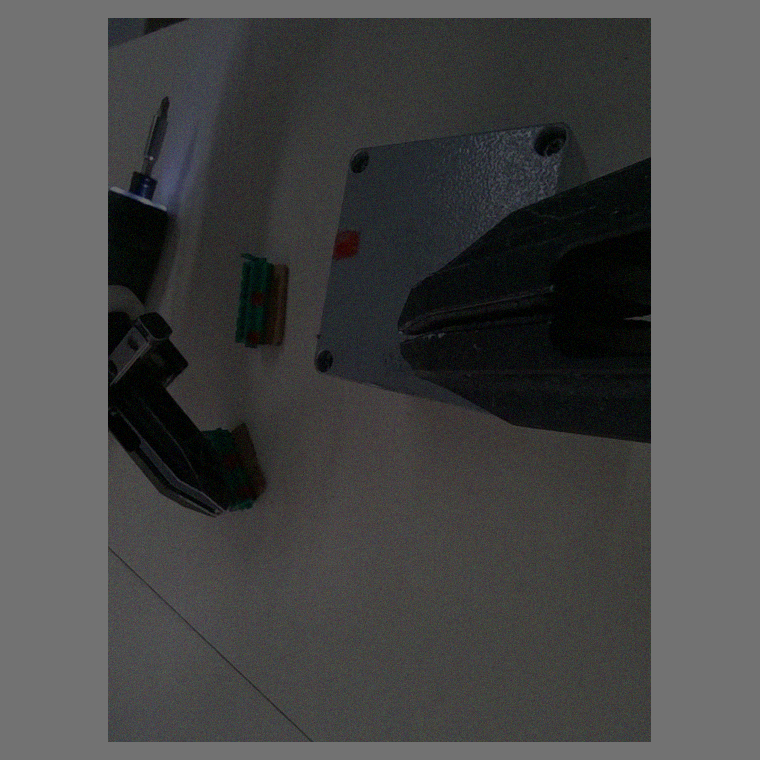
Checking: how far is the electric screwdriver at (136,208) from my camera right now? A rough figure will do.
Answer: 26 cm
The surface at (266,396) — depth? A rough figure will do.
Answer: 23 cm
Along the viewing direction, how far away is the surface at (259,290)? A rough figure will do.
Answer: 22 cm
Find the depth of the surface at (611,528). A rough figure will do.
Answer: 14 cm
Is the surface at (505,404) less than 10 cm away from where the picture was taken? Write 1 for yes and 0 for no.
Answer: 1
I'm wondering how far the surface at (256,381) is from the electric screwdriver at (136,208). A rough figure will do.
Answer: 13 cm
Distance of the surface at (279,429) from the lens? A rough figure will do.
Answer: 22 cm
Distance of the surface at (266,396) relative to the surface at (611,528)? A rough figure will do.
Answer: 16 cm
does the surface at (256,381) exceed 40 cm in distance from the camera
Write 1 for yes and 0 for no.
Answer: 0
